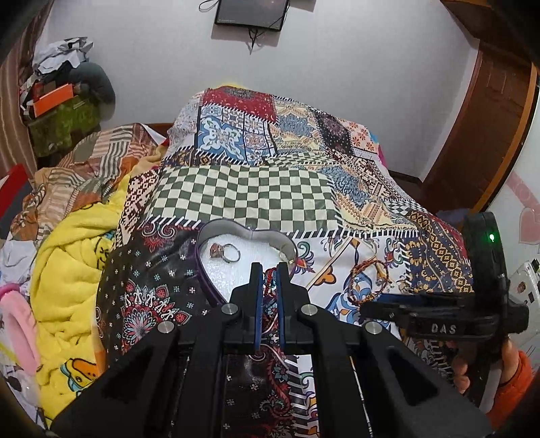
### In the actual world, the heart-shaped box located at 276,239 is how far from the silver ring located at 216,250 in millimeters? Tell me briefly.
About 64 millimetres, straight-line.

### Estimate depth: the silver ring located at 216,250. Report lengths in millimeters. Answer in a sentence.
The camera is 193 millimetres from the silver ring located at 216,250.

